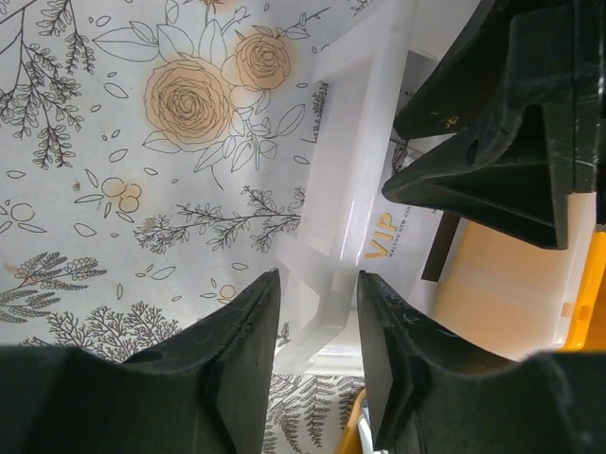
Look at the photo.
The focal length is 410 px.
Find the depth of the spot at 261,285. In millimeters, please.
123
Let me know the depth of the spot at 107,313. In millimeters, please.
192
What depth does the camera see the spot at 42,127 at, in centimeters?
17.6
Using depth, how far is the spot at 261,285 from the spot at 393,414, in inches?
2.4
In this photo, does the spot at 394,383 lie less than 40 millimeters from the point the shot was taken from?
No
